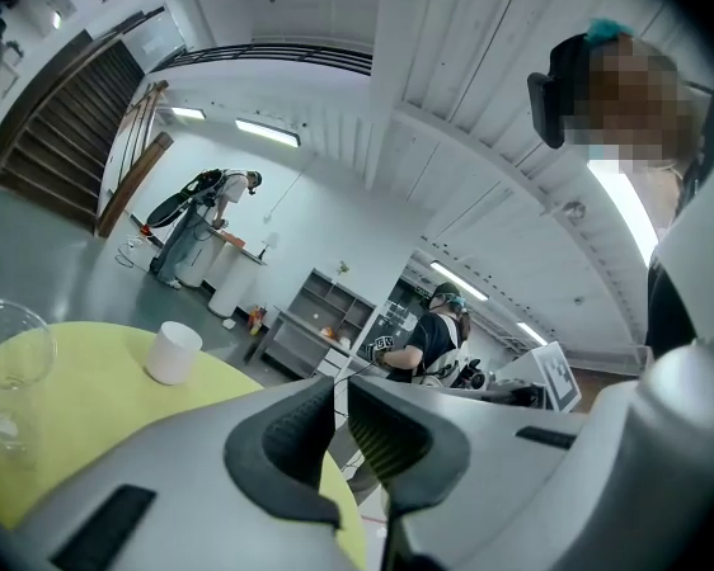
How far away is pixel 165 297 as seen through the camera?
1214 millimetres

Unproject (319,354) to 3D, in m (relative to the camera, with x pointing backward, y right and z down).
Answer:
(-2.140, -0.430, 0.814)

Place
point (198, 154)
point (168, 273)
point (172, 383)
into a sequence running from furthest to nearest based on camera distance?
point (198, 154) > point (168, 273) > point (172, 383)

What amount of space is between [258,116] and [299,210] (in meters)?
1.781

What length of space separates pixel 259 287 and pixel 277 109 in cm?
252.9

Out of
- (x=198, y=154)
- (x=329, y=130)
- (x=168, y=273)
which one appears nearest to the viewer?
(x=168, y=273)

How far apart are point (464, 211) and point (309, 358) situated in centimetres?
268.0

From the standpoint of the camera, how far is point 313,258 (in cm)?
234.9

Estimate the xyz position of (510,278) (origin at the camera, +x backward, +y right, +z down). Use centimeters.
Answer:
(-285.4, 261.7, -11.5)

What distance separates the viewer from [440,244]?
320.6 centimetres

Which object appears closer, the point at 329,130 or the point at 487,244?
the point at 329,130

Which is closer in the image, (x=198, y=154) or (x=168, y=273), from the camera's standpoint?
(x=168, y=273)

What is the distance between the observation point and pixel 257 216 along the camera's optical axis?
2.388m

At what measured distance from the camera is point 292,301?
2.192 m

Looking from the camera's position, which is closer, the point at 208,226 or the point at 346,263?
the point at 208,226

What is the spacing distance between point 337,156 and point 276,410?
3.143 metres

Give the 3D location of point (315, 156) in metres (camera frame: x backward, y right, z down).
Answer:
(-2.620, -0.613, -2.027)

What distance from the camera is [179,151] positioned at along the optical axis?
2.455 metres

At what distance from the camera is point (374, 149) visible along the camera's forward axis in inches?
72.64

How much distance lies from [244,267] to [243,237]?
2.545 ft

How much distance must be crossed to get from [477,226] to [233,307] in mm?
3209

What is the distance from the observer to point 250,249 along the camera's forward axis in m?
2.297

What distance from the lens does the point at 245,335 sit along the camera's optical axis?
1773 millimetres
